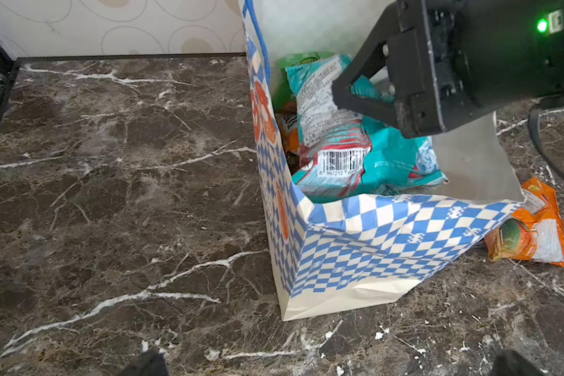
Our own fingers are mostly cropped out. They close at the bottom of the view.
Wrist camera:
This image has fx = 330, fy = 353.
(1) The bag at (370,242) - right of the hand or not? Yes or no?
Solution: Yes
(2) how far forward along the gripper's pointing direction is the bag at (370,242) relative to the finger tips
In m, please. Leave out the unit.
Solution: 0.123
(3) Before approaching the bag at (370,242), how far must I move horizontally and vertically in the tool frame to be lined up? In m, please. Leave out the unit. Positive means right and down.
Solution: 0.029, 0.048
